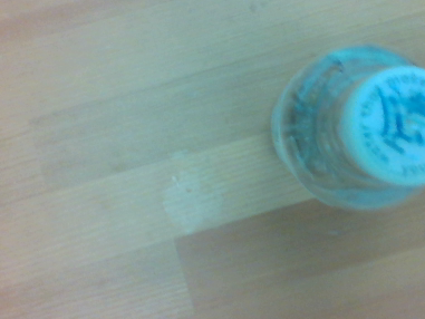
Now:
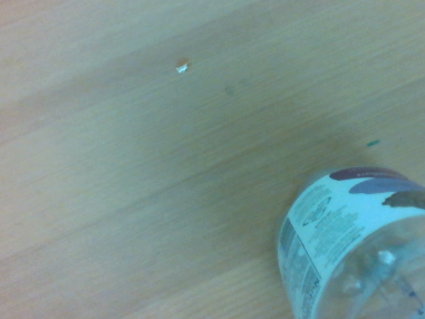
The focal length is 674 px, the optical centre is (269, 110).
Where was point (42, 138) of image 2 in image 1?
[115, 24]
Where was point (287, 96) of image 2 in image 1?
[294, 18]
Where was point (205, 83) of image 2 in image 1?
[236, 0]
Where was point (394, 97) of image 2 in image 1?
[373, 30]
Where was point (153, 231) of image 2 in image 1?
[184, 102]
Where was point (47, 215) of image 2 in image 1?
[110, 79]
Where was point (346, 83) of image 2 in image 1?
[339, 15]
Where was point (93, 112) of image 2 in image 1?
[153, 10]
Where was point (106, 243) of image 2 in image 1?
[149, 106]
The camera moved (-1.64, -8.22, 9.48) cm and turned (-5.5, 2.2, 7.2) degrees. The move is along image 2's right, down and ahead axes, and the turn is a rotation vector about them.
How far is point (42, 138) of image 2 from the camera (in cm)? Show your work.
Same point in image 1: (115, 24)
Lens distortion: small
Without the rotation = (115, 24) rotated by (5.5, -2.2, -7.2) degrees = (71, -21)
Disparity in y = -21 − 138 = -159 px
Pixels from centre = -21 − 110 = -131 px
Depth = (focal length × move down − pixels from centre × move ahead) / disparity = (674 × (-8.22) − (-131) × 9.48) / (-159) = (-5540.28 − (-1241.88)) / (-159) = -4298.4 / (-159) = 27.0 cm
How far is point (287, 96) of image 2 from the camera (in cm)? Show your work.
Same point in image 1: (294, 18)
Lens distortion: small
Without the rotation = (294, 18) rotated by (5.5, -2.2, -7.2) degrees = (252, -50)
Disparity in y = -50 − 96 = -146 px
Pixels from centre = -50 − 110 = -160 px
Depth = (focal length × move down − pixels from centre × move ahead) / disparity = (674 × (-8.22) − (-160) × 9.48) / (-146) = (-5540.28 − (-1516.8)) / (-146) = -4023.48 / (-146) = 27.6 cm
